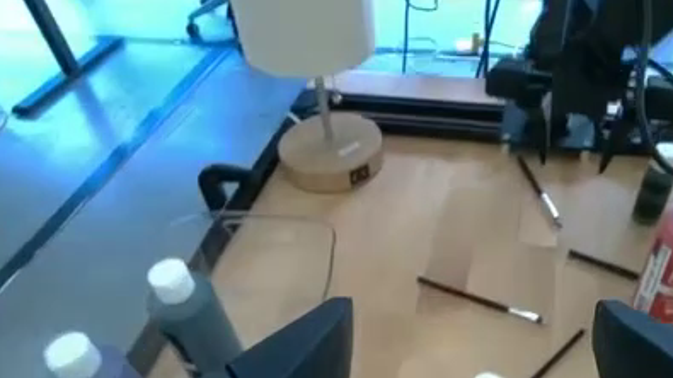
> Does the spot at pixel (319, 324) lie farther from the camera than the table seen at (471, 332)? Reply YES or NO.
NO
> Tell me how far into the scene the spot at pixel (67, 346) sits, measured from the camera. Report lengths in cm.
38.1 cm
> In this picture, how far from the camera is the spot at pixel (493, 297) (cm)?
55.8 cm
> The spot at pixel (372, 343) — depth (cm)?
54.0 cm
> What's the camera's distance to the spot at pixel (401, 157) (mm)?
764 mm
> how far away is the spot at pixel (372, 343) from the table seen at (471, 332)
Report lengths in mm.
99 mm
